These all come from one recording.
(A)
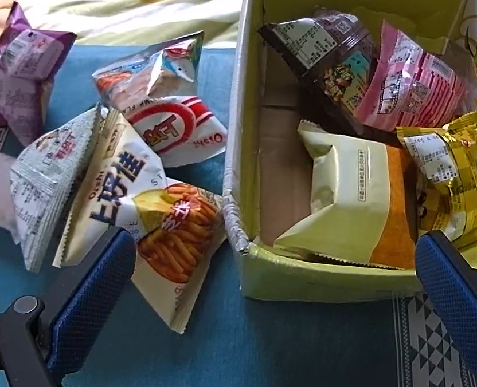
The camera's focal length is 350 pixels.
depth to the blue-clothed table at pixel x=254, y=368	9.4 inches
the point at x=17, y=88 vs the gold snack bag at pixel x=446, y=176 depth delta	1.9 inches
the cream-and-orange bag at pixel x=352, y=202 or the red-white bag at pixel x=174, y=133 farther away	The red-white bag
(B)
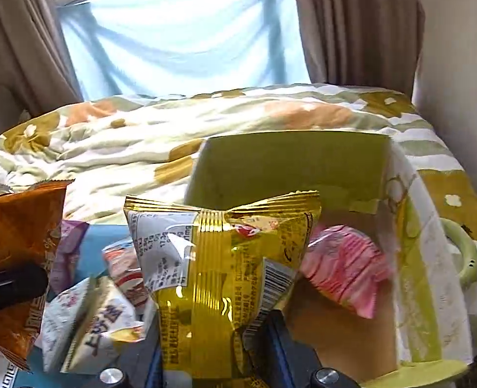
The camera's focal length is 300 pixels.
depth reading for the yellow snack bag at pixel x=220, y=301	3.6 inches
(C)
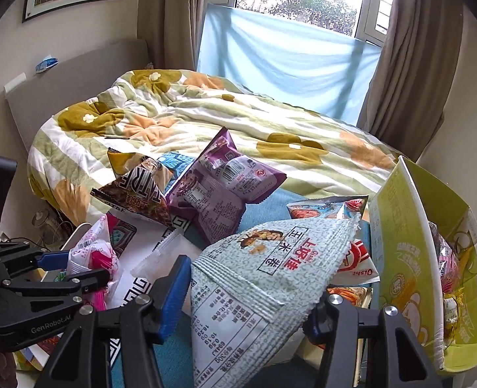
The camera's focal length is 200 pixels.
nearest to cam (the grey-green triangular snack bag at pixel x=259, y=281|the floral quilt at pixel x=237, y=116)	The grey-green triangular snack bag
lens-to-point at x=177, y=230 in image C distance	9.4 inches
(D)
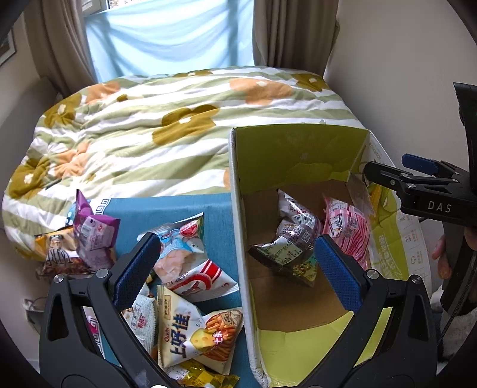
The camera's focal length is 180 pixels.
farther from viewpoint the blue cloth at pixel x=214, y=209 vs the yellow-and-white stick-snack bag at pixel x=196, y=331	The blue cloth
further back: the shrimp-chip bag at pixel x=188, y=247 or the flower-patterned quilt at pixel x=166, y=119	The flower-patterned quilt
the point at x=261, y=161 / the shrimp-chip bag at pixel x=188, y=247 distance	6.3 inches
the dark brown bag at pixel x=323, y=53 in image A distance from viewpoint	10.2 inches
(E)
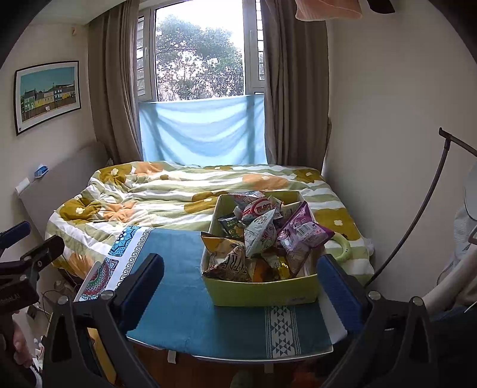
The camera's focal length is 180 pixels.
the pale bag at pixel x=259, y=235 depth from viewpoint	14.2 inches
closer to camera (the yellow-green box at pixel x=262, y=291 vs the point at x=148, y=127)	The yellow-green box at pixel x=262, y=291
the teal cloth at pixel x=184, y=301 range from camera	14.8 inches
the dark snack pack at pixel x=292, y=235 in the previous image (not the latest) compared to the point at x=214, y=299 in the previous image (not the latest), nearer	The dark snack pack at pixel x=292, y=235 in the previous image (not the latest)
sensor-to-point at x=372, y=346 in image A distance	9.4 inches
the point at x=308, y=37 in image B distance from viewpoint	46.9 inches
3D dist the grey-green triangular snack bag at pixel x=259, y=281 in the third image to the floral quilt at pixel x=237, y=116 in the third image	33.6 inches
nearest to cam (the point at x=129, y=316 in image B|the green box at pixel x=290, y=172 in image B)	The point at x=129, y=316 in image B
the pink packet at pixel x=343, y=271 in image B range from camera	11.1 inches
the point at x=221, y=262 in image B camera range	3.8 inches
